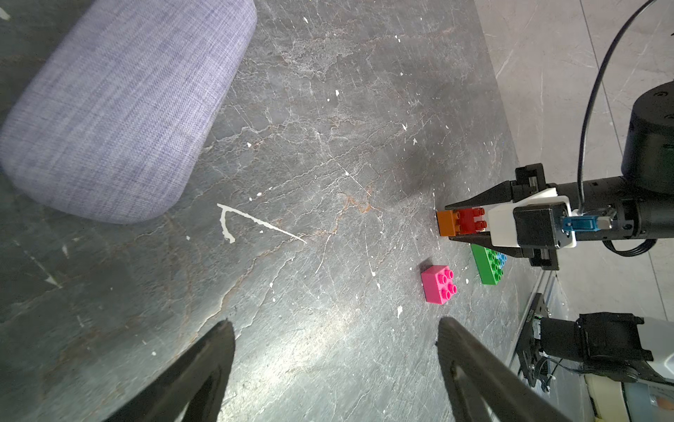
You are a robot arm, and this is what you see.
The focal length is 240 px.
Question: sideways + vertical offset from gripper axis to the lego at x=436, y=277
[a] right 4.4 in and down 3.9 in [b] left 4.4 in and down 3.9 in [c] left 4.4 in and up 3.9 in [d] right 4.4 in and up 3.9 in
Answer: a

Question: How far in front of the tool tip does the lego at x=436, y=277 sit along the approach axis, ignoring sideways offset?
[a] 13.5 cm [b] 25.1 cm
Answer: a

